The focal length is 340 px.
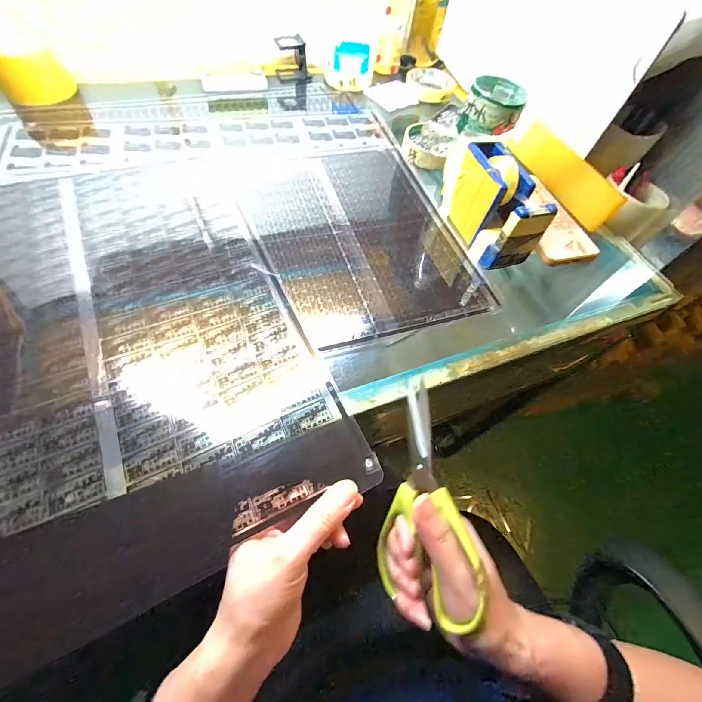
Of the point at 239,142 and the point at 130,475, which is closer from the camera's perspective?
the point at 130,475

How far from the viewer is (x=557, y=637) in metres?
0.234

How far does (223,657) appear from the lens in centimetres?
19.1

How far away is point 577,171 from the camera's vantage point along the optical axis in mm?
462

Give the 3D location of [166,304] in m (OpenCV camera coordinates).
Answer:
(-0.172, -0.044, 0.317)

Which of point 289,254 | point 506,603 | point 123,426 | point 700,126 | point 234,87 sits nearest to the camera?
point 506,603

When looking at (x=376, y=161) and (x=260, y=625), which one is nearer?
(x=260, y=625)

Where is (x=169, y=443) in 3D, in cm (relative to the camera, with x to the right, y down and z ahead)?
(-13.5, 6.9, 25.4)

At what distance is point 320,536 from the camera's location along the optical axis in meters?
0.212

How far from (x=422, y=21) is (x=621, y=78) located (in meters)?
0.444

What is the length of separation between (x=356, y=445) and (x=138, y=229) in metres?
0.320

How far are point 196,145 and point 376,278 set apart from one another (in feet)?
1.040

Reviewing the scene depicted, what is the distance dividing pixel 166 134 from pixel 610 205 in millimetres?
590

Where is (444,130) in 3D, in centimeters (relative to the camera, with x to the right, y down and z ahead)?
(14.2, -33.4, 51.4)

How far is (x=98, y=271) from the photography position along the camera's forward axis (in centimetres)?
32.4

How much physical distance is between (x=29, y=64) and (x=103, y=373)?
19.04 inches

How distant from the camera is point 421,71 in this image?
0.624 meters

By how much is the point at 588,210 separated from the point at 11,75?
0.783 metres

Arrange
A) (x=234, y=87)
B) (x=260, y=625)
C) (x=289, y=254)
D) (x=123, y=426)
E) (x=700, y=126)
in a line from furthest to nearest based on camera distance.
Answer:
(x=234, y=87) → (x=700, y=126) → (x=289, y=254) → (x=123, y=426) → (x=260, y=625)

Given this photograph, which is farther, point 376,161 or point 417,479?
point 376,161

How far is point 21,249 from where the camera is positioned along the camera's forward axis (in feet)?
1.078

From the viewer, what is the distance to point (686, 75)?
41.7 centimetres

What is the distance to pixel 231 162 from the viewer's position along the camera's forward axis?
0.437 meters
